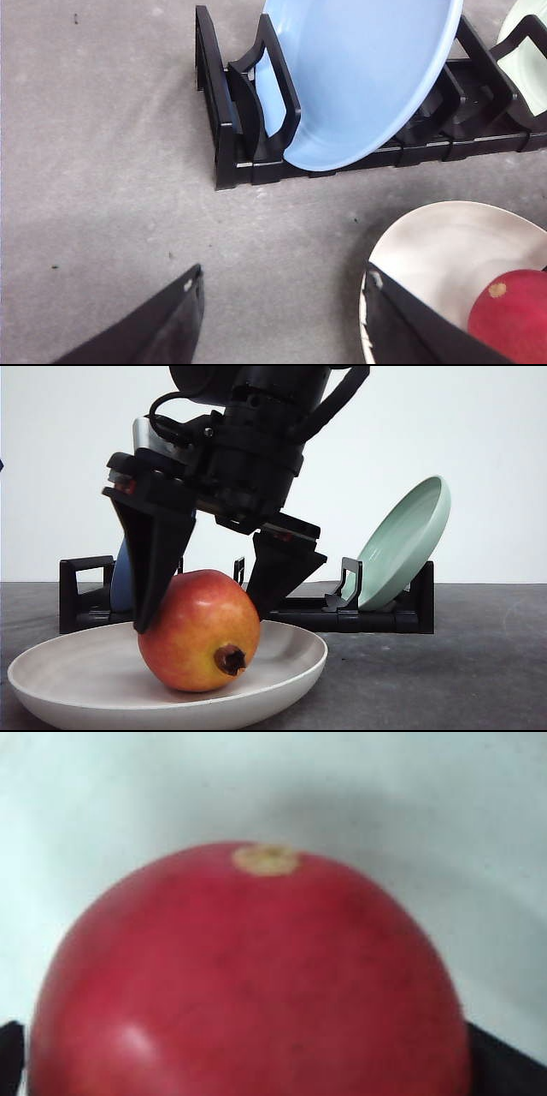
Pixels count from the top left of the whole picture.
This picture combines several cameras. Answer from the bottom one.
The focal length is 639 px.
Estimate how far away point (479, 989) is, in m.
0.145
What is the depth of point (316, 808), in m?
0.148
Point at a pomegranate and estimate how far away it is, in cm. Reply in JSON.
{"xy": [246, 1045], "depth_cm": 8.1}
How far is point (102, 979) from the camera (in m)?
0.089
